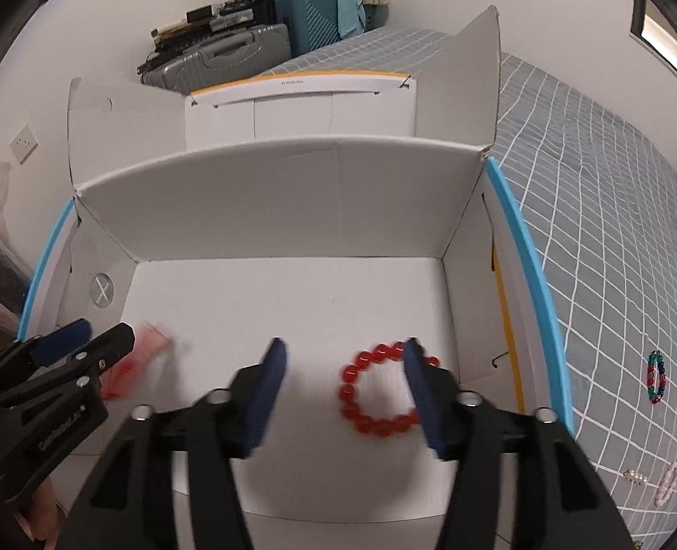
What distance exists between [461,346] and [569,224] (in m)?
0.27

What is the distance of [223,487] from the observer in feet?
0.14

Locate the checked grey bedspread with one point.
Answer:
(607, 211)

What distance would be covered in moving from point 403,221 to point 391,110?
0.22 meters

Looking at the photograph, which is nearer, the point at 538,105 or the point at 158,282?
the point at 158,282

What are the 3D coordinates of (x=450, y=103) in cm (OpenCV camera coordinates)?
(9.8, -15.3, 19.4)

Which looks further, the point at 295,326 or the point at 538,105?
the point at 538,105

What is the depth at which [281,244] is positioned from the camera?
0.23m

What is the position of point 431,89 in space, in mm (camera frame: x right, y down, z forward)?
(103, -210, 245)

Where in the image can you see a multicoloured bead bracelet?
(656, 377)

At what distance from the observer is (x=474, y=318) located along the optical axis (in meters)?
0.16

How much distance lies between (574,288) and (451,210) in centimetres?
18.9

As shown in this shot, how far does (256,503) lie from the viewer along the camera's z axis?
14.2cm

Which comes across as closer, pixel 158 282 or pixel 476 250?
pixel 476 250

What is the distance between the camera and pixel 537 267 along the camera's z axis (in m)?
0.10

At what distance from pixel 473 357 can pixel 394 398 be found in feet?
0.21

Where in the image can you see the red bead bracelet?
[381, 393]

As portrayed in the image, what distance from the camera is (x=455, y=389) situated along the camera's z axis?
3.17 inches

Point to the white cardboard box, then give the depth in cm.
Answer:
(296, 206), 18.8 cm

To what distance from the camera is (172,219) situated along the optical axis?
0.644 ft

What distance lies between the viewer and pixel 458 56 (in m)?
0.16
